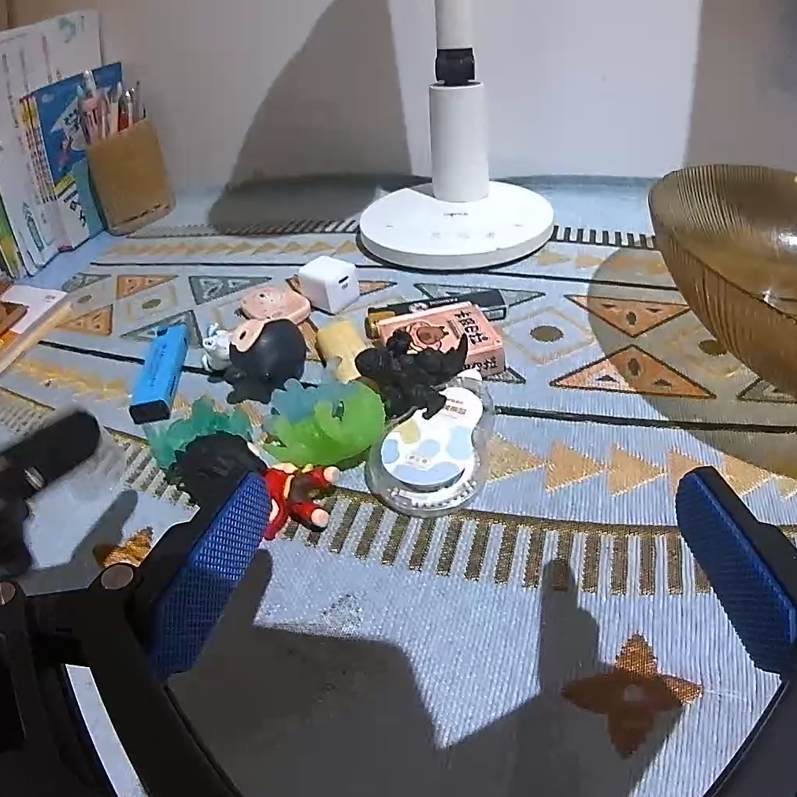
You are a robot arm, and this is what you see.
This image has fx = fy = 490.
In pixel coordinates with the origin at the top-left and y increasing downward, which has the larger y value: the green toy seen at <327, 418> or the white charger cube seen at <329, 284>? the green toy
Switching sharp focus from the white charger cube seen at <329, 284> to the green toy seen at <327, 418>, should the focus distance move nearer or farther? nearer
